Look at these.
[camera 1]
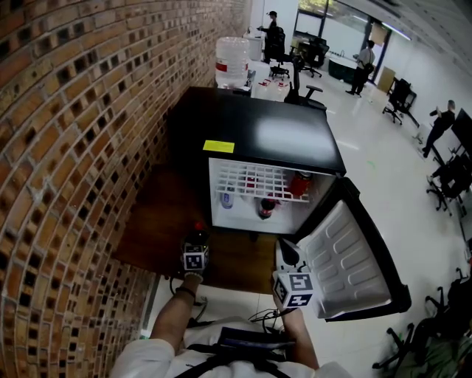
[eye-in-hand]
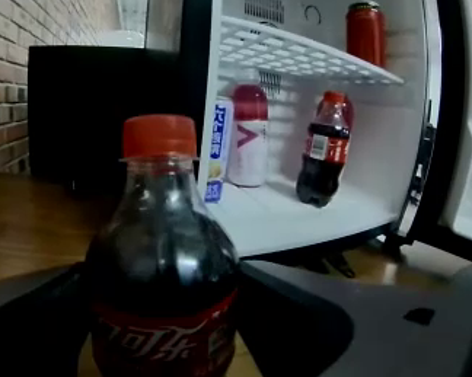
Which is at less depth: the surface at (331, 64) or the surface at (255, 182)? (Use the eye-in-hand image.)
The closer one is the surface at (331, 64).

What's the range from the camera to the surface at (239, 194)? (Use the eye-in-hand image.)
It's roughly 0.334 m from the lens.

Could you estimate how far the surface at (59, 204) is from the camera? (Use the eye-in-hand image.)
Maybe 0.282 m.

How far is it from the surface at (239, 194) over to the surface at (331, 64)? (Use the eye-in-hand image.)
About 0.223 m.

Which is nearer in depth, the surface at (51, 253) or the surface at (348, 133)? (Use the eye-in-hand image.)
The surface at (51, 253) is closer.

